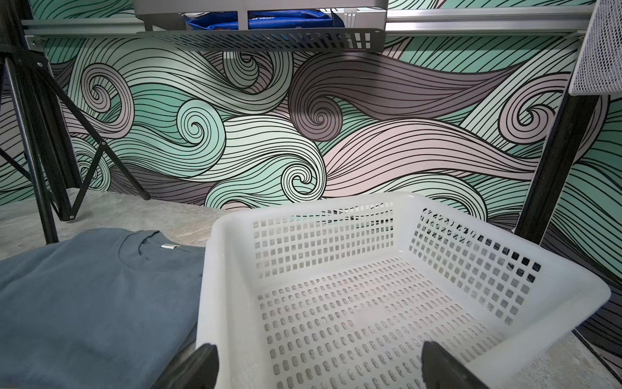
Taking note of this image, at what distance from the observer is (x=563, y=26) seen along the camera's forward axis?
13.64 inches

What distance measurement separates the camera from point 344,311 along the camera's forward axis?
27.9 cm

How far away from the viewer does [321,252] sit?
1.093 ft

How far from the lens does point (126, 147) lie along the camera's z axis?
603mm

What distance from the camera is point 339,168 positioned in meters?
0.512

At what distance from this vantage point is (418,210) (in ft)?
1.197

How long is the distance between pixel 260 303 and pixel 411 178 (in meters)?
0.385

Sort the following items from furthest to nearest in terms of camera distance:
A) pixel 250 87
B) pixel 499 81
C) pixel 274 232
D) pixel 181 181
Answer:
pixel 181 181 → pixel 250 87 → pixel 499 81 → pixel 274 232

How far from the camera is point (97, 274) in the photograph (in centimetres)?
27.9

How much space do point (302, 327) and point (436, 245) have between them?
0.233 m

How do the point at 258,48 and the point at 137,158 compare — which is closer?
the point at 258,48

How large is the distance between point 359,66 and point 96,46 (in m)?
0.634

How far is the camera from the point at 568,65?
1.217 feet

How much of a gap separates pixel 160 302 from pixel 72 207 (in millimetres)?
423

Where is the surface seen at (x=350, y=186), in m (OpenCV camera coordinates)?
(0.085, -0.016, 0.518)

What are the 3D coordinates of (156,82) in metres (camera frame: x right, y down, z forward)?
(-0.383, -0.251, 0.526)

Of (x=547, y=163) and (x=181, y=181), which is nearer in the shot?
(x=547, y=163)

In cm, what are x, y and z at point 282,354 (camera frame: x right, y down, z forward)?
(-3.4, 15.7, 22.8)

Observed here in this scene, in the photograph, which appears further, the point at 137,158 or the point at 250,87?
the point at 137,158

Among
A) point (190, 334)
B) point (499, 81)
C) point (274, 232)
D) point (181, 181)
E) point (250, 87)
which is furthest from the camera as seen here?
point (181, 181)

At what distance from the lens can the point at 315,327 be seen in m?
0.256

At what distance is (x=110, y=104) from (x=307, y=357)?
733mm

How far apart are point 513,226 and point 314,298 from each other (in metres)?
0.479
